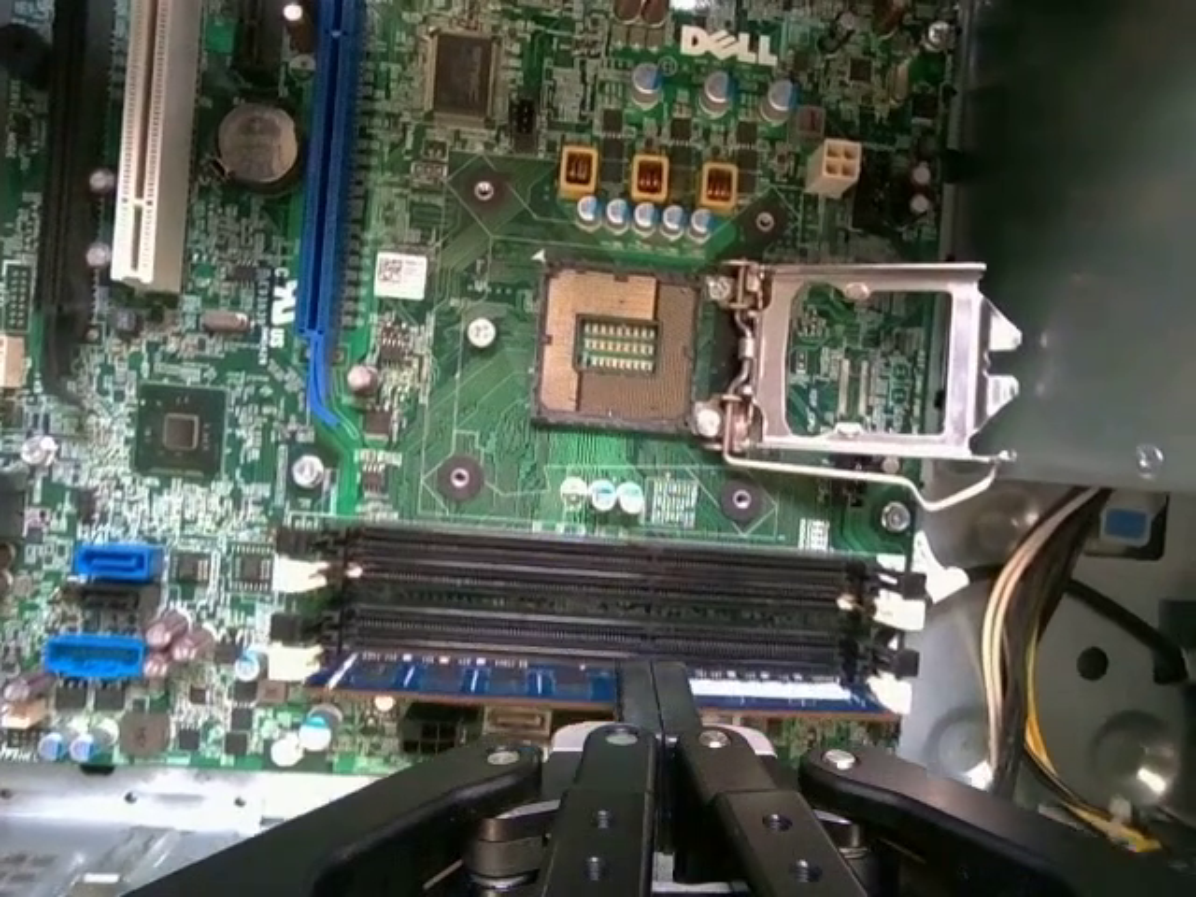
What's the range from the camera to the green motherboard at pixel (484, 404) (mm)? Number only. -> 193
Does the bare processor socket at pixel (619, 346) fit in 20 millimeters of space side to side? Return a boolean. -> false
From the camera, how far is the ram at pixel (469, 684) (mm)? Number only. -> 168
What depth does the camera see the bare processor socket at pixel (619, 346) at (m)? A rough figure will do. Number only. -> 0.19
